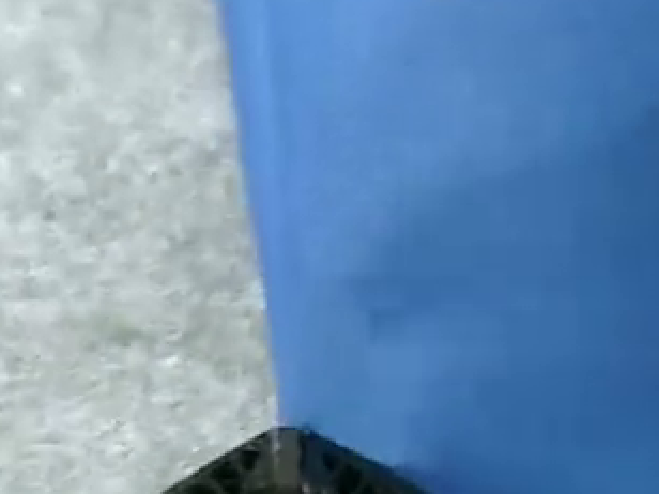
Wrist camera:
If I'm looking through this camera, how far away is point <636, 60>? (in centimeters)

Depth: 10.7 centimeters.

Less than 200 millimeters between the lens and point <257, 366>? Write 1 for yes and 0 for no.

1

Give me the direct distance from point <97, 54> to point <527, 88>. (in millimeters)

Approximately 51 millimeters.

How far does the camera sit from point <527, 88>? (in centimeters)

It's about 11.0 centimeters away.

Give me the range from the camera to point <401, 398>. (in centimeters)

12.9 centimeters.

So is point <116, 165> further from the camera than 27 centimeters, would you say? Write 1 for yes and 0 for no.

0

